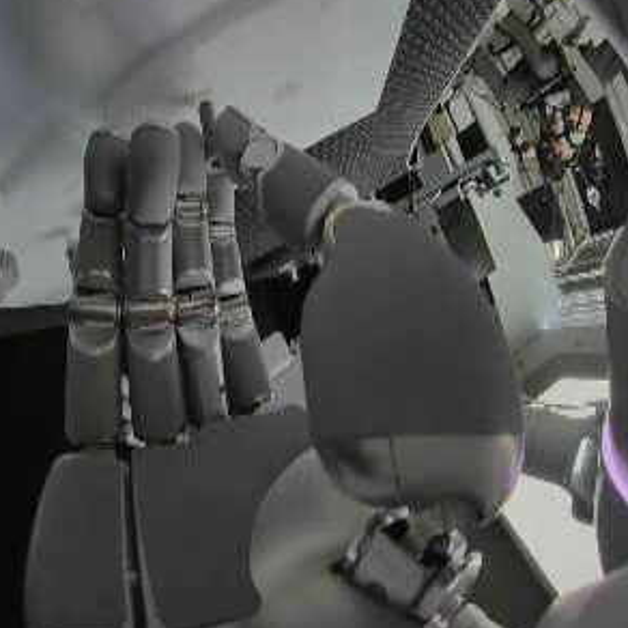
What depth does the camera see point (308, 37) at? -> roughly 10.9 centimetres
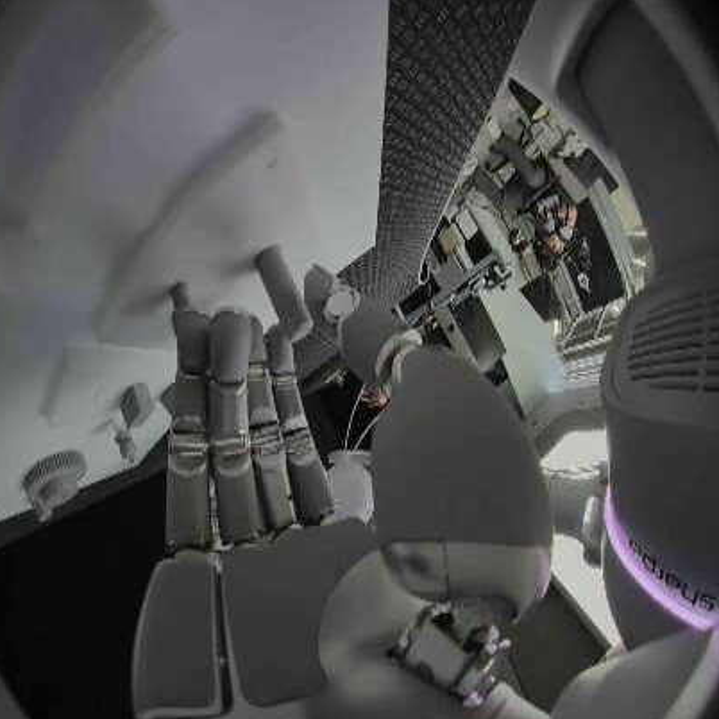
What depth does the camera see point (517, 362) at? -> roughly 274.0 centimetres
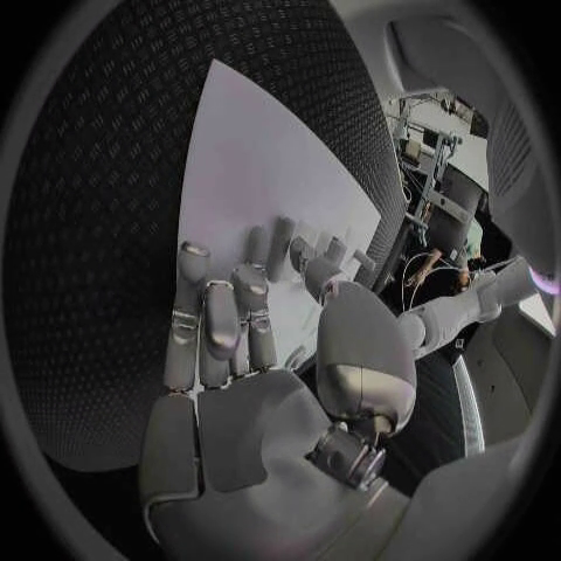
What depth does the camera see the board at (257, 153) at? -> roughly 9.5 centimetres
